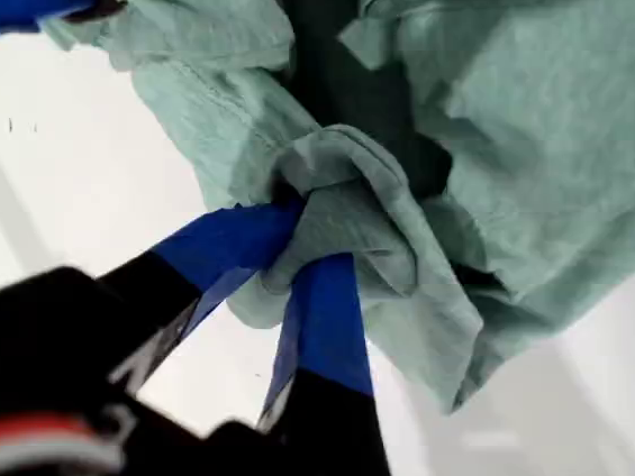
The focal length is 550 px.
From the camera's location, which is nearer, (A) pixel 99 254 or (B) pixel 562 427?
(B) pixel 562 427

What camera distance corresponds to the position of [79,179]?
0.270 m

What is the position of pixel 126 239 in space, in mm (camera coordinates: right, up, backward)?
(-93, -1, -266)

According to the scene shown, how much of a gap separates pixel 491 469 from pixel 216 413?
0.132 meters

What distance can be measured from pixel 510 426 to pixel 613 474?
0.034 metres

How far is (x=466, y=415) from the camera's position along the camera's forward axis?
0.207 metres

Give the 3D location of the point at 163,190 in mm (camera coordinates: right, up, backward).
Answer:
(-69, 21, -247)

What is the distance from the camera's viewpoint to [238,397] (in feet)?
0.859

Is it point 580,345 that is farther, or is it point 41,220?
point 41,220

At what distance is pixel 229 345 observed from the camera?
25.6cm

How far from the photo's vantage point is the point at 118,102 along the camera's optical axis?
24.5 centimetres

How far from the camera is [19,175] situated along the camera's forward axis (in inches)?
11.46

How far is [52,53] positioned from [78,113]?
0.030 meters

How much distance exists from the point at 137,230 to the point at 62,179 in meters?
0.052

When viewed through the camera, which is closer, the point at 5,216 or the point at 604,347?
the point at 604,347

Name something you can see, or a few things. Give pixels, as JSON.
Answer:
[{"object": "t-shirt", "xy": [508, 147]}]

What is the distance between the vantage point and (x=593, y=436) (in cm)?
18.6

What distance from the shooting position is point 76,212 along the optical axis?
278 millimetres
